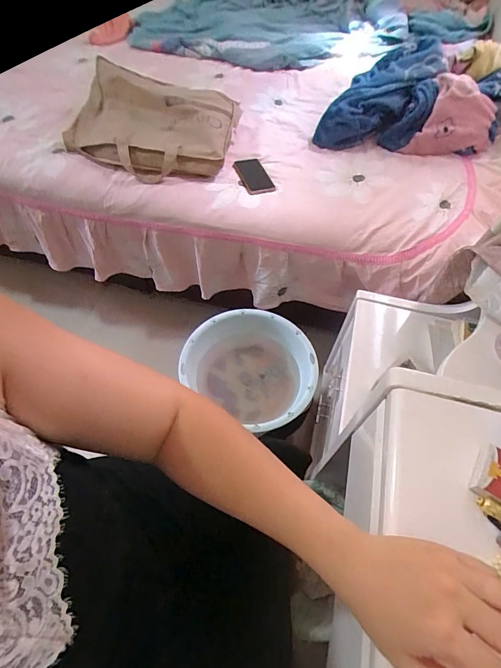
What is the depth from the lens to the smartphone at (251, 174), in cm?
102.5
